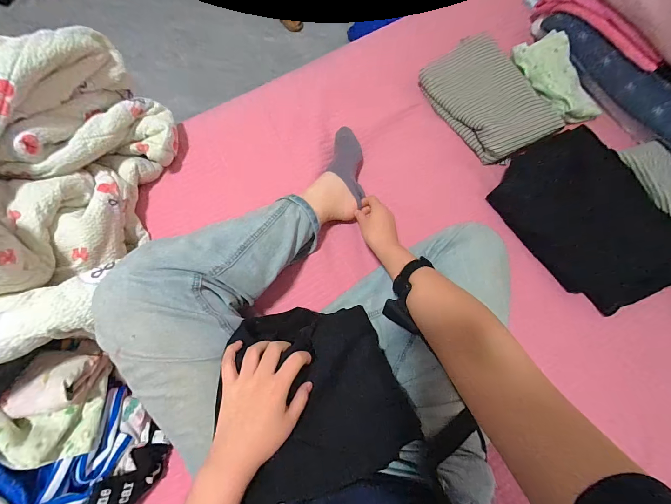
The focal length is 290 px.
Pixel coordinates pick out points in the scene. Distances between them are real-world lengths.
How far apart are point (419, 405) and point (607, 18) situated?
0.844 m

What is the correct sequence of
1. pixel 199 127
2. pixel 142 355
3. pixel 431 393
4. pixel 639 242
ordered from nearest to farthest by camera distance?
1. pixel 142 355
2. pixel 431 393
3. pixel 639 242
4. pixel 199 127

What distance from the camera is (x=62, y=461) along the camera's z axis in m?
0.441

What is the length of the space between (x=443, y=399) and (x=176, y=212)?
23.75 inches

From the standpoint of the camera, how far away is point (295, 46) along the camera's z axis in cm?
133.7

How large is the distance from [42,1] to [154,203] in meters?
1.531

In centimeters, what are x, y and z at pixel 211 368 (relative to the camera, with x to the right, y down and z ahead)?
(-16.5, 15.5, 39.3)

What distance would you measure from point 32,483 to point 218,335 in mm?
348

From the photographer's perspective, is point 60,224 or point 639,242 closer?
point 60,224

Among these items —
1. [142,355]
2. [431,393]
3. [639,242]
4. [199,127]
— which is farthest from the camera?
[199,127]

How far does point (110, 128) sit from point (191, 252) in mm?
317

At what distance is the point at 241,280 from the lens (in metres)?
0.442

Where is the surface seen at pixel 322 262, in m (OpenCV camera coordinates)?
(-0.027, 0.021, 0.603)

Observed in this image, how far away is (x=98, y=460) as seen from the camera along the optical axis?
0.455 m

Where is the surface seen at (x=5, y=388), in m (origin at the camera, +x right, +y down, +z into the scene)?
(-0.506, 0.209, 0.452)

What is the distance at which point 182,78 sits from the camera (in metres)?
1.275

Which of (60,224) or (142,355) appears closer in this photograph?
(142,355)

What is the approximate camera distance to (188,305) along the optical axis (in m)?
0.391

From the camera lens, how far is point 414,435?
37.7cm

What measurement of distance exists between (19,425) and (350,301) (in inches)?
21.48

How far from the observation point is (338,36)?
1270 millimetres

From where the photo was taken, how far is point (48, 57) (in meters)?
0.436
